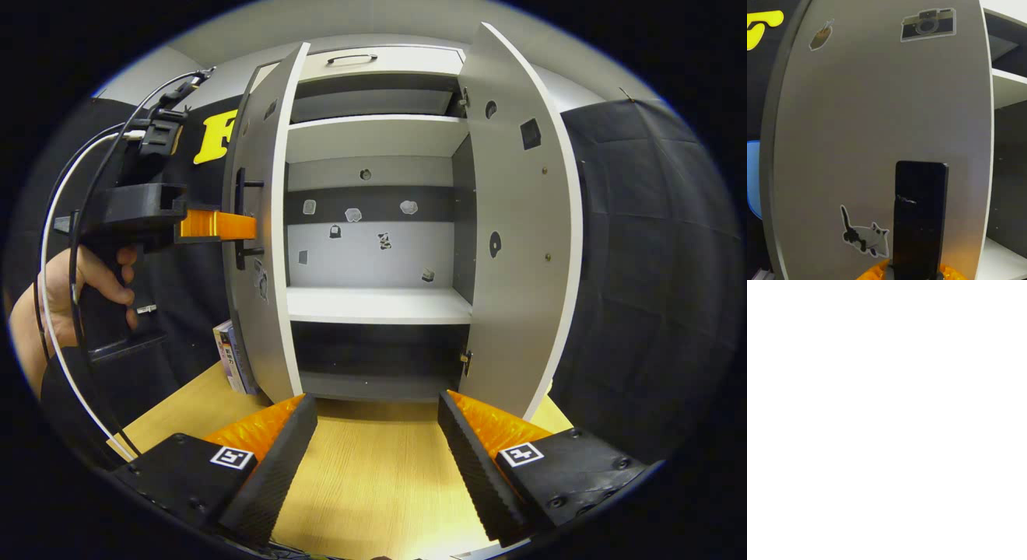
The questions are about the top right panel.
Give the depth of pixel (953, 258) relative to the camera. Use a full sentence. Measured from the camera, pixel (953, 258) is 5.1 inches away.
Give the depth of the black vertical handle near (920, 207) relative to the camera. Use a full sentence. Measured from the camera, the black vertical handle near (920, 207) is 4.6 inches away.
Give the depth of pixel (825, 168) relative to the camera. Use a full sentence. Measured from the camera, pixel (825, 168) is 7.1 inches away.
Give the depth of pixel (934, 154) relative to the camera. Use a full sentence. Measured from the camera, pixel (934, 154) is 5.8 inches away.
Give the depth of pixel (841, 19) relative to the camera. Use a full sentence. Measured from the camera, pixel (841, 19) is 7.8 inches away.
